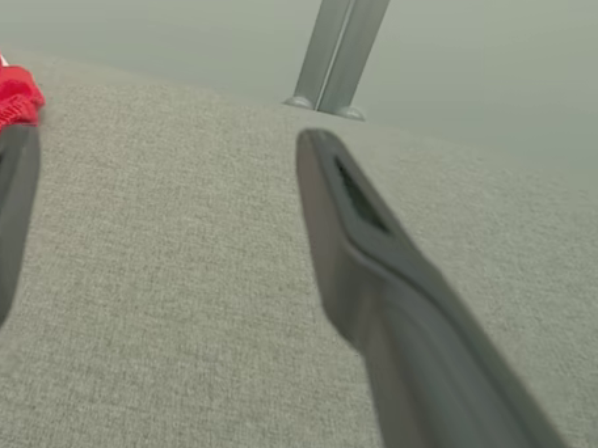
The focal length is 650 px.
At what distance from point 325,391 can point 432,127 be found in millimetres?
623

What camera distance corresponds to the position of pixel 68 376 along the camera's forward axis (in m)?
0.244

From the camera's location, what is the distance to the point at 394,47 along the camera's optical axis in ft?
2.580

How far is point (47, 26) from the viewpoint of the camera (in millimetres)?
734

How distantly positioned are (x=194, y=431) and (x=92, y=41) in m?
0.625

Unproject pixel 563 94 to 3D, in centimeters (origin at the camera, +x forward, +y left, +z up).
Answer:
(83.5, -31.0, 15.8)

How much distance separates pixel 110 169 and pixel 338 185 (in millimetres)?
276

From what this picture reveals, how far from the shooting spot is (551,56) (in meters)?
0.805

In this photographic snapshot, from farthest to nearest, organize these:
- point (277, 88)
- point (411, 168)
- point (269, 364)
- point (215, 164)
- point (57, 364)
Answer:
point (277, 88)
point (411, 168)
point (215, 164)
point (269, 364)
point (57, 364)

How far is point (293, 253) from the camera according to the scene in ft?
1.107

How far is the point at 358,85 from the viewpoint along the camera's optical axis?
81.4 centimetres

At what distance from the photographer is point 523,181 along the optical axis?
0.492 metres

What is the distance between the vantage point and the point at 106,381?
0.813 ft

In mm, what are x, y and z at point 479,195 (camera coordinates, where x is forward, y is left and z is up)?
(449, -112, 20)

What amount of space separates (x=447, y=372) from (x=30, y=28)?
788mm

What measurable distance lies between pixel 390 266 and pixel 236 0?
71.2 cm

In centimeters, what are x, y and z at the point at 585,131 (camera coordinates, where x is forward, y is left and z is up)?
(86.7, -34.3, 11.8)

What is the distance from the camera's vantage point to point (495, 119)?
0.850 m

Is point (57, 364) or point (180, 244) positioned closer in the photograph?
point (57, 364)

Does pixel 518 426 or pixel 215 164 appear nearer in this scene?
pixel 518 426

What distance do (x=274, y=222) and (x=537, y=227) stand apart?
0.567ft

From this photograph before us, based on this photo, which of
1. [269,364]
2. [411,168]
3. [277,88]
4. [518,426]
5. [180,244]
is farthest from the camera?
[277,88]

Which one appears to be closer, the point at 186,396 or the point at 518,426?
the point at 518,426
